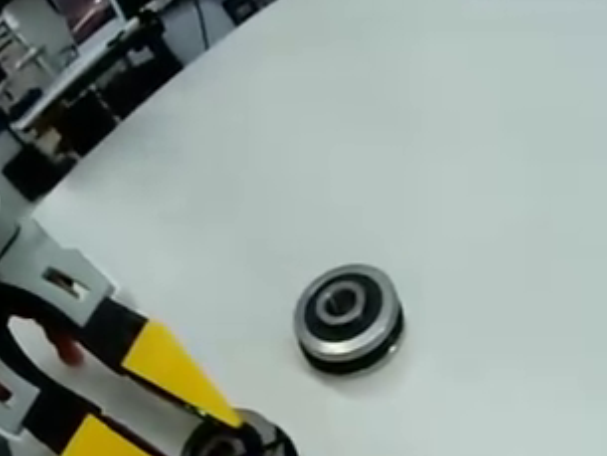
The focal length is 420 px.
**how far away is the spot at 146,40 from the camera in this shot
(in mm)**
Looks like 706 mm.

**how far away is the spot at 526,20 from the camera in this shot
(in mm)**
Looks like 302 mm.

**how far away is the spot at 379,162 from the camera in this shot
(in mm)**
Looks like 244 mm.

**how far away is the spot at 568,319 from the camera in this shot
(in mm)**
Looks like 132 mm.

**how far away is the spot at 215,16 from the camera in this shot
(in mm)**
Looks like 1939 mm.

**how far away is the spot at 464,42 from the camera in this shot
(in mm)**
Looks like 311 mm.

